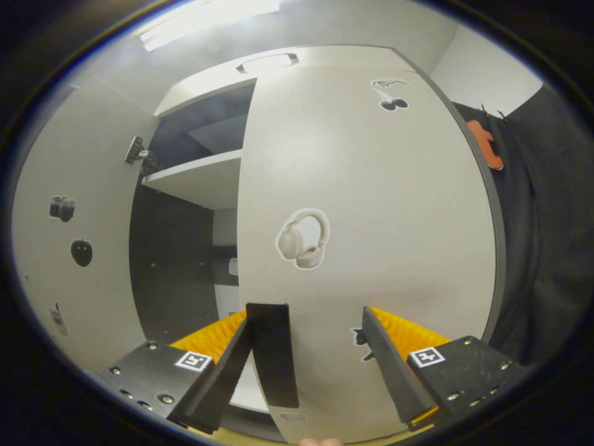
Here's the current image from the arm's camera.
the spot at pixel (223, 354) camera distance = 3 in
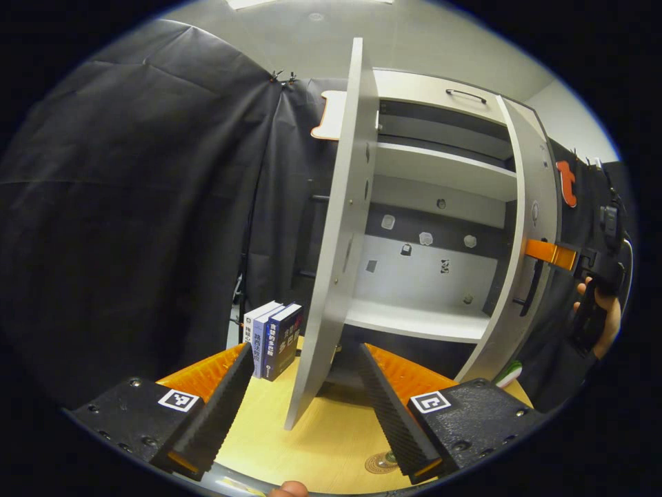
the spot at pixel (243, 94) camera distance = 21 in
